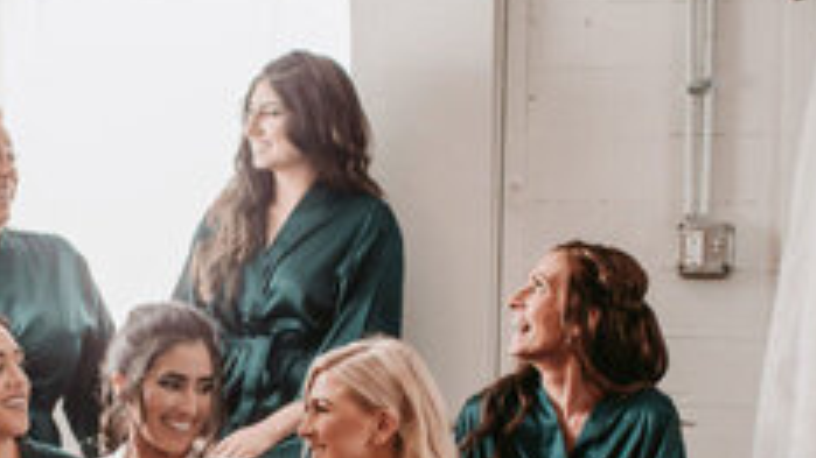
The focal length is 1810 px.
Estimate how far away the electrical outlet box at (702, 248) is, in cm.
396.1
